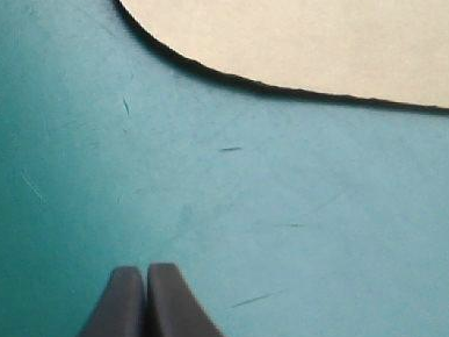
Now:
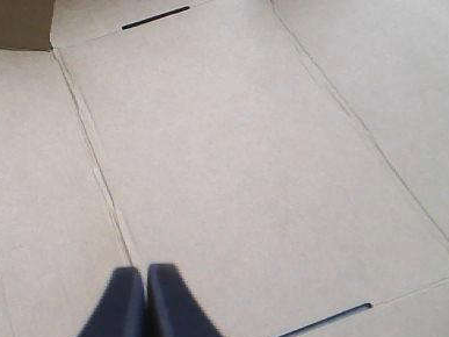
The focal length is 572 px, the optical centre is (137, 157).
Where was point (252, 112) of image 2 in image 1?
out of view
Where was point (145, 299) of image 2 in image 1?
on the gripper
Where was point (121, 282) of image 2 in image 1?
on the gripper
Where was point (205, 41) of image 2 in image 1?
out of view
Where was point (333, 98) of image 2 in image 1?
out of view
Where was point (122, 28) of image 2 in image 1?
out of view
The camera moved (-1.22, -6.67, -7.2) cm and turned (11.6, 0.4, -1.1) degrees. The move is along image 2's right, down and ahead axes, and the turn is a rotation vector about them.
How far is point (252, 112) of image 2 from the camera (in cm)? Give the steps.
In image 1: out of view, so can't triangulate
Depth ~ 41.1 cm
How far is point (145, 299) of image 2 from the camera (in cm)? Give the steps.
In image 1: it moves with the camera, so can't triangulate
Depth ~ 10.1 cm
